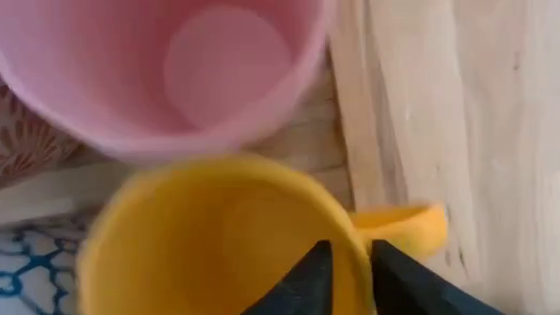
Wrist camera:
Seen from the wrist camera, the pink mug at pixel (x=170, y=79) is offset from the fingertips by 9.0 centimetres to the left.
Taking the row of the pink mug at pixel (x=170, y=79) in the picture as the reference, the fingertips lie below it.
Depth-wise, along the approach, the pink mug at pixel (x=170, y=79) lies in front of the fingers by 9.2 centimetres.
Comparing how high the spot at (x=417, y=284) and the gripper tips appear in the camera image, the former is lower.
